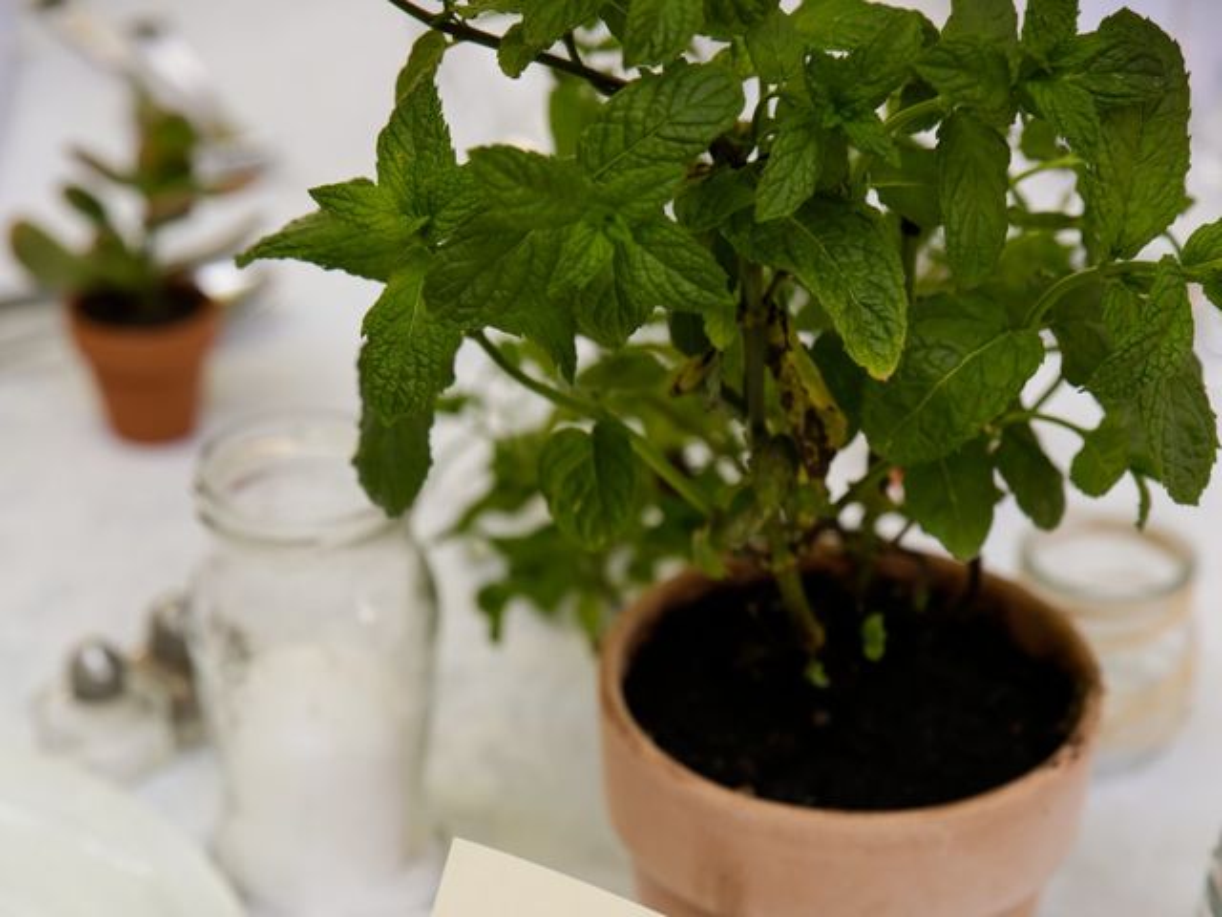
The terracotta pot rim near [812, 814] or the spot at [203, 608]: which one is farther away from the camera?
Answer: The spot at [203, 608].
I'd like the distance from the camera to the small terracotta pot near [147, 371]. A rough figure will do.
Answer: 40 inches.
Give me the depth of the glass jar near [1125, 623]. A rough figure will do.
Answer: 33 inches.
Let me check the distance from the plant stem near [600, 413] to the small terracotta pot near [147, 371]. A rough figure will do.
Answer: 15 inches.
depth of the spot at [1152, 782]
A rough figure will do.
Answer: 33 inches.
